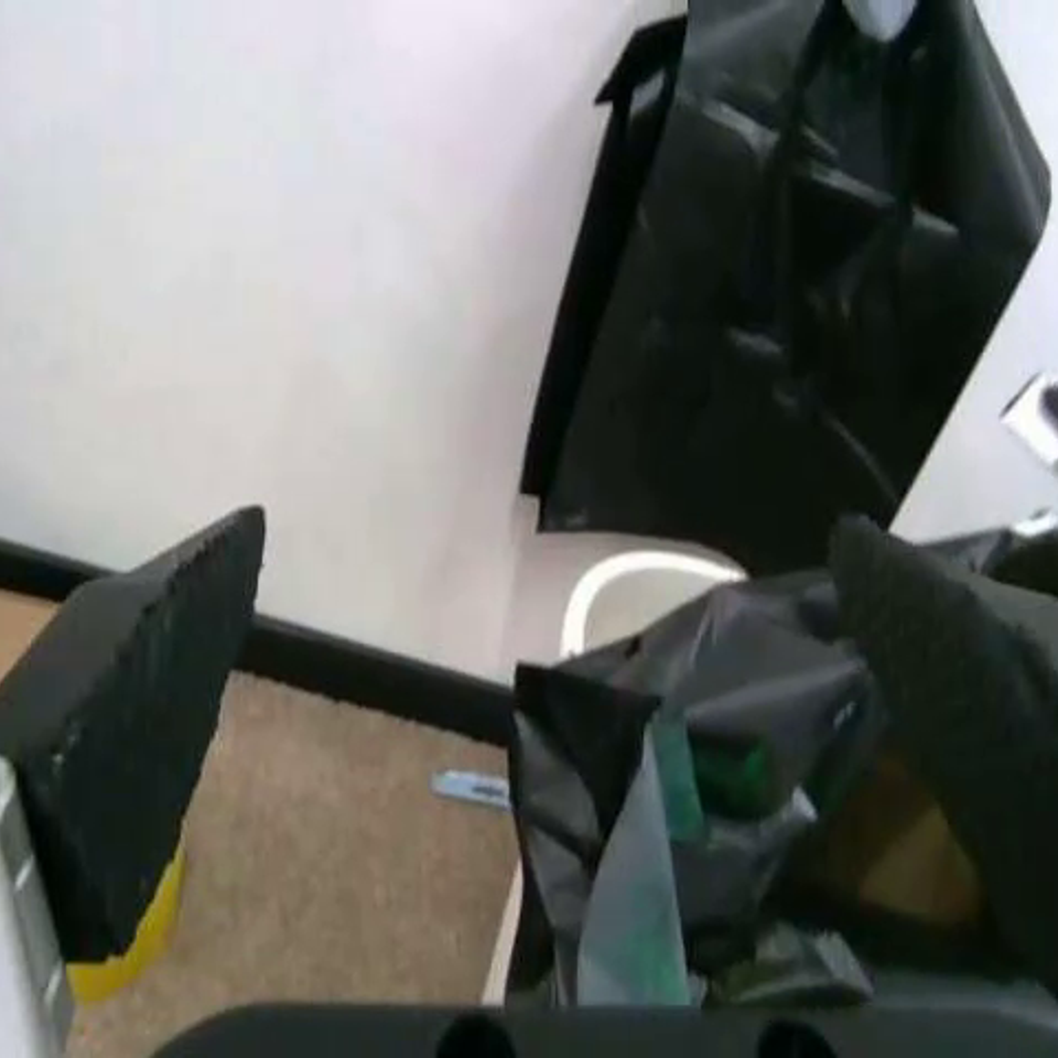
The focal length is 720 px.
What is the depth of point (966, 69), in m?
0.474
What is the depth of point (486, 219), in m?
0.549
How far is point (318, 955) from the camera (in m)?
0.519
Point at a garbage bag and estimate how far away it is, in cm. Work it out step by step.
Pixel: (814, 219)
Edges: (583, 229), (998, 316)
Size in pixels = √((998 - 583)² + (316 - 229)²) = 424 px
True size ≈ 28.8 cm
Depth = focal length · true size / size in pixels = 720 · 28.8 / 424 = 48.9 cm
